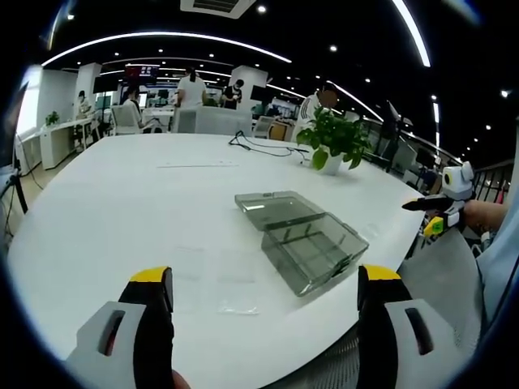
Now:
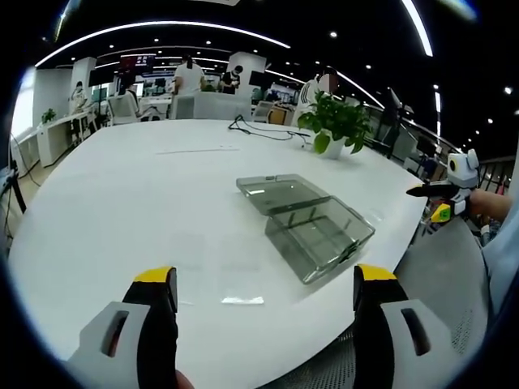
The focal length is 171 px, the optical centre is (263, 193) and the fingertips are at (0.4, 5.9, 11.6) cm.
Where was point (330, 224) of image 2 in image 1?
[325, 240]
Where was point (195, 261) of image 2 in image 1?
[192, 272]
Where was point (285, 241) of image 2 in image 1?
[279, 256]
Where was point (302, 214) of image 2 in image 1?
[298, 230]
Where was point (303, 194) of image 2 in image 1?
[299, 211]
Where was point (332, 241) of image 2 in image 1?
[327, 256]
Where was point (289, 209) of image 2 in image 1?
[285, 225]
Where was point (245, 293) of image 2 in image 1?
[241, 304]
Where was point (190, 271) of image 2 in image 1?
[187, 281]
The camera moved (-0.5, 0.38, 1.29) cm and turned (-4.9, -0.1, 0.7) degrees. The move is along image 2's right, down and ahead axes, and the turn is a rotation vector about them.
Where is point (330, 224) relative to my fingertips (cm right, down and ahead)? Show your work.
Same point in image 1: (325, 240)
Lens distortion: small
Corrected for the turn = (325, 240) rotated by (4.9, 0.1, -0.7) degrees = (325, 224)
Shift in x = 325 − 330 = -5 px, too small to triangulate
Depth ≈ 31.7 cm
Right of the camera ≈ 13.2 cm
Down from the camera ≈ 6.2 cm
Offset = (right, down, depth) − fingertips = (13.2, 6.2, 31.7) − (0.4, 5.9, 11.6) = (12.8, 0.3, 20.1) cm
Would closing now pinch that exact spot? no
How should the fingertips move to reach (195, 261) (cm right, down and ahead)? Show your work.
Same point in image 1: (192, 272)
Lens distortion: too large to triangulate
Depth ≈ 19.4 cm
Right of the camera ≈ -8.8 cm
Down from the camera ≈ 8.7 cm
Offset = (right, down, depth) − fingertips = (-8.8, 8.7, 19.4) − (0.4, 5.9, 11.6) = (-9.2, 2.8, 7.8) cm
Would closing now pinch that exact spot? no
